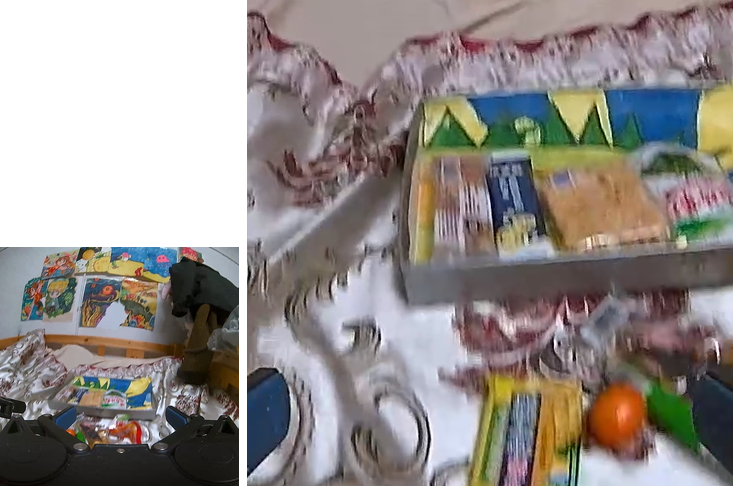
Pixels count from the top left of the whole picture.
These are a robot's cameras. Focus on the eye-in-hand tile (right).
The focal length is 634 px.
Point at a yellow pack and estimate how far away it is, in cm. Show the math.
Location: (522, 453)
Endpoints: (471, 456), (577, 469)
Size in the image = √((577 - 471)² + (469 - 456)²) = 107 px
True size ≈ 5.4 cm
Depth = focal length · true size / size in the image = 634 · 5.4 / 107 = 32.0 cm
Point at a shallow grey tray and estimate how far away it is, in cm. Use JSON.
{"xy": [624, 268], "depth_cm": 38.8}
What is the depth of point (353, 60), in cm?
68.9
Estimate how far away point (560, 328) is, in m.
0.396
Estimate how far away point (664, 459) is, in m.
0.308
